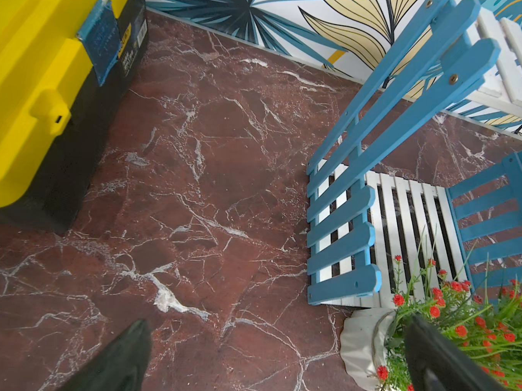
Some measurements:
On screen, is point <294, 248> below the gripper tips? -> No.
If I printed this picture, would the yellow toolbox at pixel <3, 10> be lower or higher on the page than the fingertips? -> Higher.
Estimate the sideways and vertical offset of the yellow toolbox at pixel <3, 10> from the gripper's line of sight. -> 21.0cm left, 10.8cm up.
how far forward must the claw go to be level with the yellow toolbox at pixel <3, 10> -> 16.9cm.
